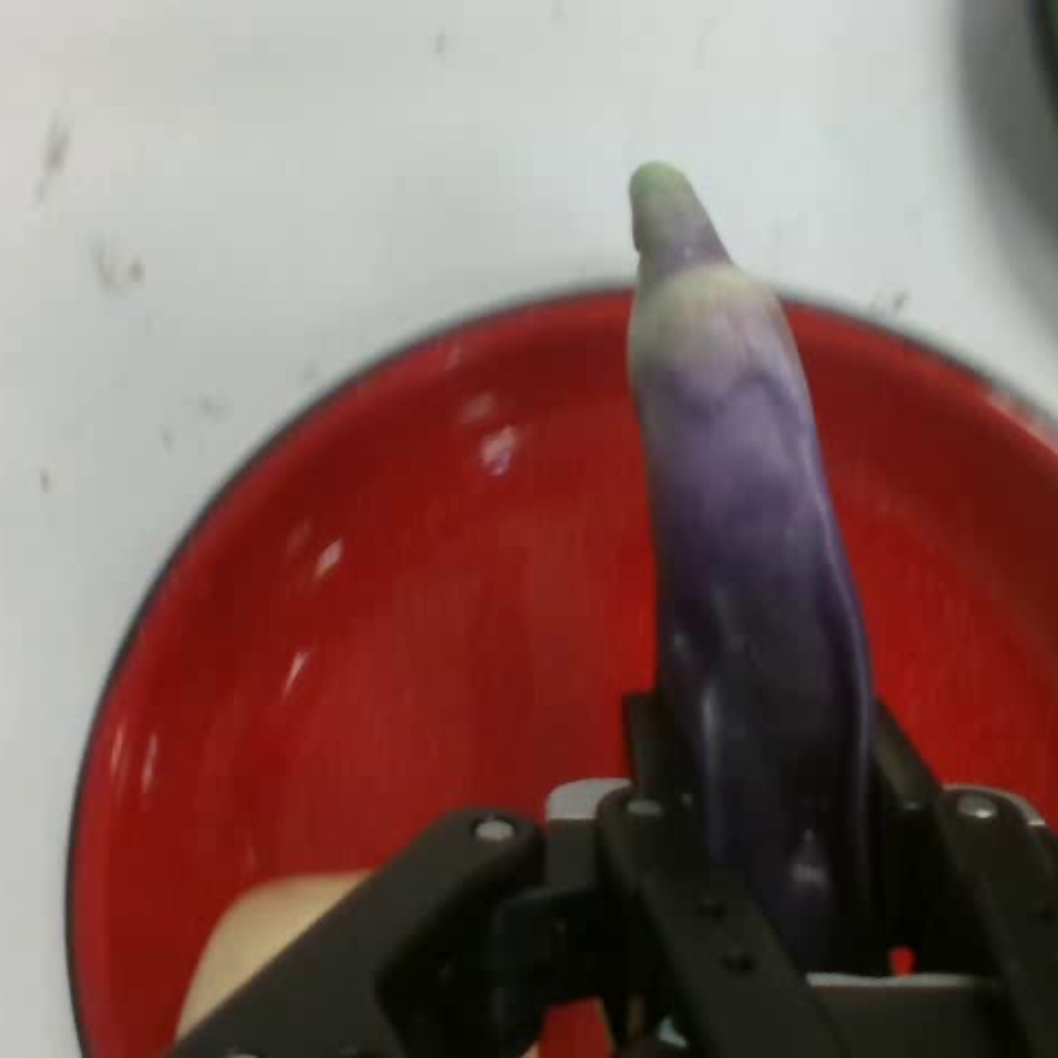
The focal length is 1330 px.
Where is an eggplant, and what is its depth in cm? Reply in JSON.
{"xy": [750, 585], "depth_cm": 15.3}
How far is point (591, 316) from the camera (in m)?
0.283
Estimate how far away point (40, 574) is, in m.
0.334
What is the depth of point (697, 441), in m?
0.153
